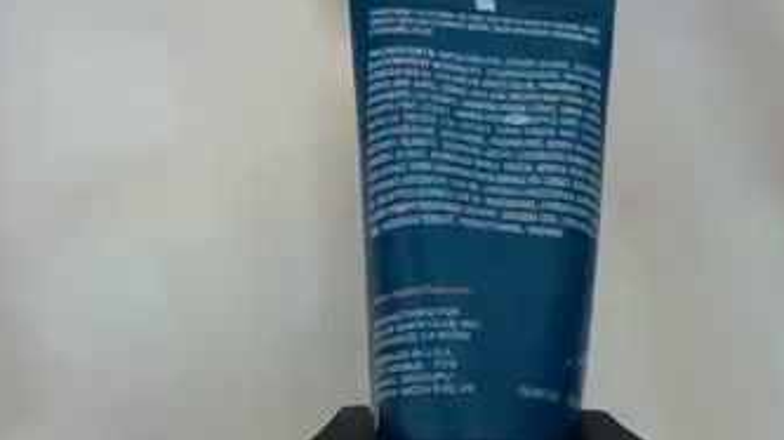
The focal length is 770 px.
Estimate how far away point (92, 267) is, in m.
0.154
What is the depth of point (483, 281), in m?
0.093
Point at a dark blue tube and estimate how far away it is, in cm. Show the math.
Position in the image: (479, 45)
Edge pixels: (369, 278), (592, 293)
Apparent size = √((592 − 369)² + (293 − 278)²) = 224 px
Physical size ≈ 2.8 cm
Distance from the camera = focal length × physical size / apparent size = 770 × 2.8 / 224 = 9.6 cm
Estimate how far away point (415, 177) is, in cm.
9.4
